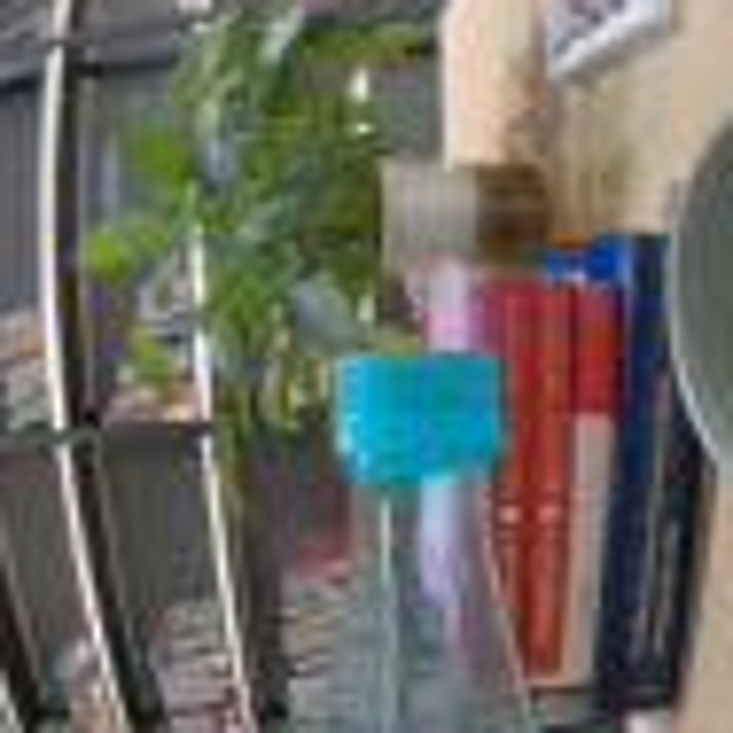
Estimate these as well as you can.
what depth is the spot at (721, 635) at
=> ~0.29 metres
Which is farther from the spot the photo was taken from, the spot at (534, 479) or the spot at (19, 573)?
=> The spot at (19, 573)
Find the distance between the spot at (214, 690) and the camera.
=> ~1.90 metres
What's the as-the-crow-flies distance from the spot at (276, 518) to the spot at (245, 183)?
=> ~1.71 metres
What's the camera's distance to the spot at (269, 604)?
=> ~2.08 metres
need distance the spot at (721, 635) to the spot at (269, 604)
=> ~1.96 metres
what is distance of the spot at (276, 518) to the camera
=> ~2.05 metres
